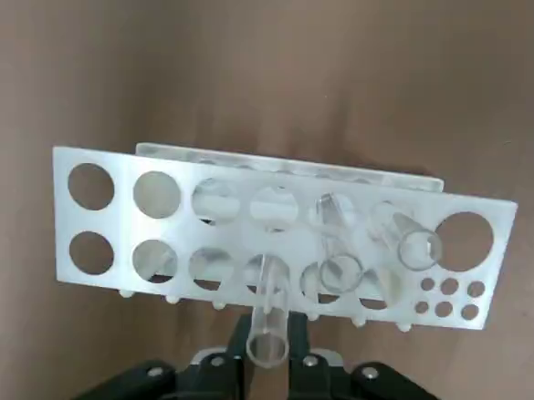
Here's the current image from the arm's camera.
Relative to the gripper's current aim, how far over and up or down is the test tube @ <416, 243>, in mm? Roughly is fine. Format: JSON Positive means left and down.

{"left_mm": -64, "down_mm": -38}

Would moving the gripper 43 millimetres in its pointing direction leave it still before the white perforated rack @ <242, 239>? Format: JSON

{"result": false}

In the left-right direction, how far is the white perforated rack from the fingers, in mm? Roughly is fine. Format: JSON Use signs: + is left.

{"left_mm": 17}

How far does the hand need to go straight ahead to be even with the test tube @ <416, 243>, in mm? Roughly is fine. Format: JSON

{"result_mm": 11}

wrist camera vertical offset from the tool axis to the white perforated rack
In mm, please. Roughly is fine. Format: JSON Positive means down.

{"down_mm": -39}

